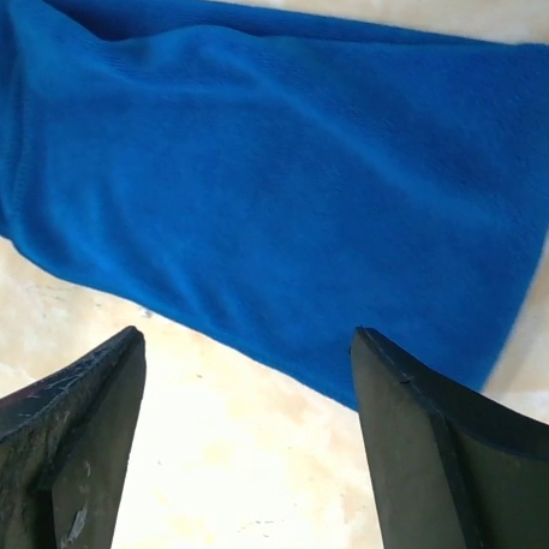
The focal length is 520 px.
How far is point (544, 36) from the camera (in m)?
0.189
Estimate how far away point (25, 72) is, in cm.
29.2
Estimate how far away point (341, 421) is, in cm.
24.8
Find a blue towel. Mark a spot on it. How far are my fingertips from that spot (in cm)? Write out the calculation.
Where the fingertips would meet: at (250, 338), depth ~ 14.9 cm
Blue towel: at (280, 172), depth ~ 23.8 cm
Ahead = object depth - fingertip depth = 23.8 - 14.9 = 8.9 cm
Right of the fingertips ~ 1.1 cm
Down from the fingertips ~ -6.3 cm
Straight-line distance = sqrt(ahead**2 + right**2 + down**2) = sqrt(8.9**2 + 1.1**2 + (-6.3)**2) = 11.0 cm
